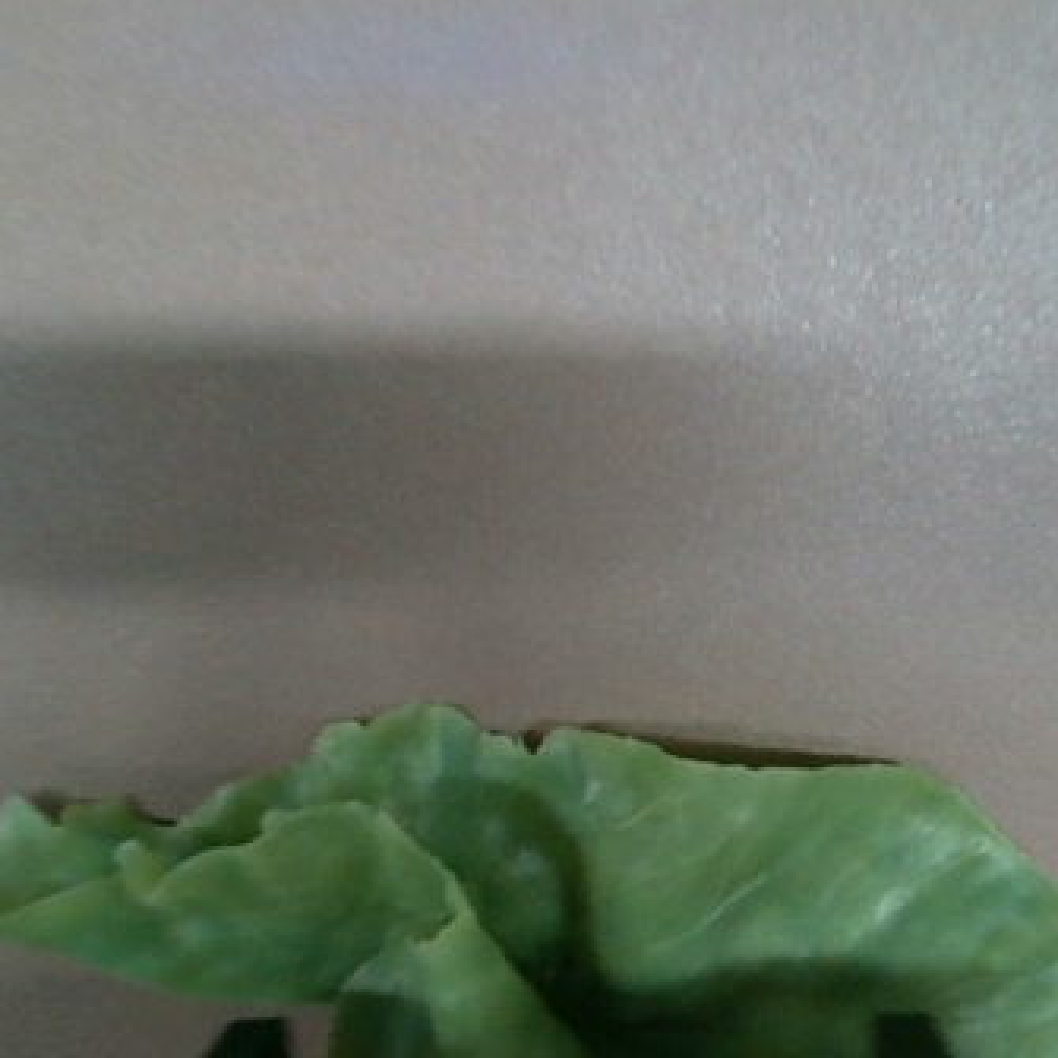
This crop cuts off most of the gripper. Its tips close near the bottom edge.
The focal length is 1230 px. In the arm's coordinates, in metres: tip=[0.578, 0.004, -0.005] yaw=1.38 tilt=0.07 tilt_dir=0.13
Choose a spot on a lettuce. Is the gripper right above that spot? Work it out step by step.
Lettuce: pixel (604, 958)
Spot straight below the gripper: (584, 1052)
Gap right in the image: about 0.003 m
Gap up in the image: about 0.020 m
Image right, in the arm's axes = (cos(yaw), sin(yaw)) = (cos(1.38), sin(1.38)) = (0.190, 0.982)
Image up, in the arm's axes = (-sin(yaw), cos(yaw)) = (-0.982, 0.190)
Move = gap right * image right + gap up * image up = 0.003 * (0.190, 0.982) + 0.020 * (-0.982, 0.190) = (-0.019, 0.007) m
New position = tip + move = (0.578, 0.004) + (-0.019, 0.007) = (0.559, 0.011) m
Distance to move = sqrt((-0.019)^2 + 0.007^2) = 0.02025 m
Lined up (within 0.02 m)? 0.02025 >= 0.02, so no
